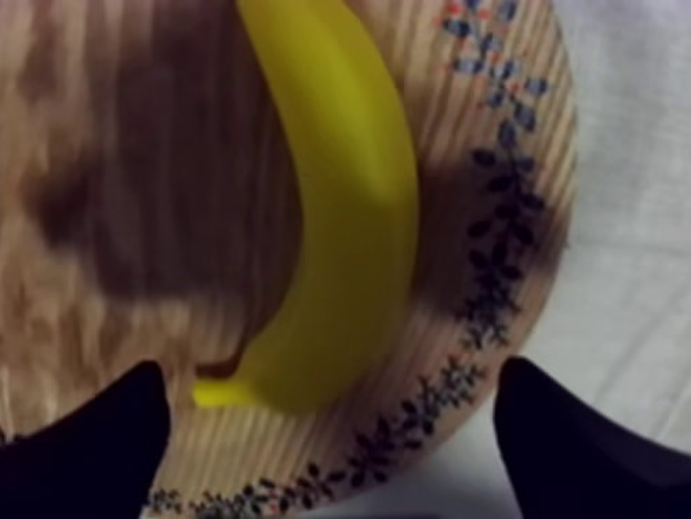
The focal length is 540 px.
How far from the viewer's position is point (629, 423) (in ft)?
0.72

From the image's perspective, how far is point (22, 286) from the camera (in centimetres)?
17.6

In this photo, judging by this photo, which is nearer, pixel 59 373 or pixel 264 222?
pixel 264 222

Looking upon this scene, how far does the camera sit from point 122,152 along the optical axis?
155 mm

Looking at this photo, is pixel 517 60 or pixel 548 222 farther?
pixel 548 222

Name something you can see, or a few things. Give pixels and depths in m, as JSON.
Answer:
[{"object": "banana", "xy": [338, 209], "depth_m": 0.130}, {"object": "board", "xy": [39, 209], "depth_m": 0.163}]

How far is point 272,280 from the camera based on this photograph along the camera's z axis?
0.17m

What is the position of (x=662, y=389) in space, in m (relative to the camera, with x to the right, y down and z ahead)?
(0.147, 0.061, 0.212)

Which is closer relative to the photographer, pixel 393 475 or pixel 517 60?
pixel 517 60

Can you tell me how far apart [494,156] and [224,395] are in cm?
12.0

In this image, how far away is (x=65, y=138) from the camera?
0.499ft

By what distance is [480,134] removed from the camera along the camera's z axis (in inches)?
5.77

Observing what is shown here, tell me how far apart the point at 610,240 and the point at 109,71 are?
178mm

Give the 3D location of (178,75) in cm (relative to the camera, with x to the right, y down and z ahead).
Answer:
(-4.9, -5.4, 14.6)

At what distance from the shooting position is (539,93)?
0.14 m

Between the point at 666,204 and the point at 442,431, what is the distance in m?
0.12

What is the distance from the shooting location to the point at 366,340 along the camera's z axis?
0.15 metres
